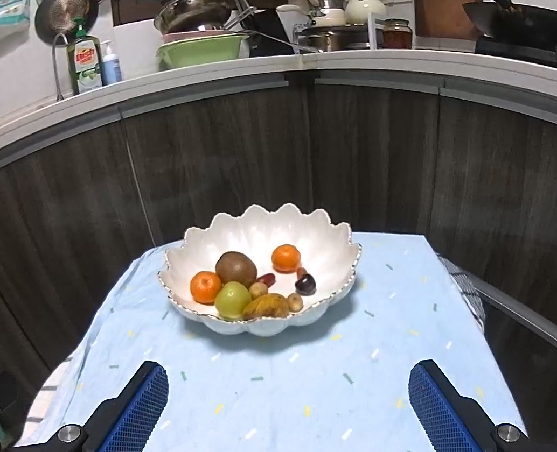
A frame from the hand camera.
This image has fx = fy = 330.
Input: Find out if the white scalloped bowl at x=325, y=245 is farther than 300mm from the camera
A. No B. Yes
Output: B
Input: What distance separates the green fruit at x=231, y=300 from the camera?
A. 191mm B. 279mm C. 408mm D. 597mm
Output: C
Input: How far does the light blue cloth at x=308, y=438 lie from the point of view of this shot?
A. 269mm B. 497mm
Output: A
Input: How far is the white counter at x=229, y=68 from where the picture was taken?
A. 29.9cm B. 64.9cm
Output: B
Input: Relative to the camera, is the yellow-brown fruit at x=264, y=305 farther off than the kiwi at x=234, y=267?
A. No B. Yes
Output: A
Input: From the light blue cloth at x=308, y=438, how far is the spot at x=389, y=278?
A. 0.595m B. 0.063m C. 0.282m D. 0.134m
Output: C
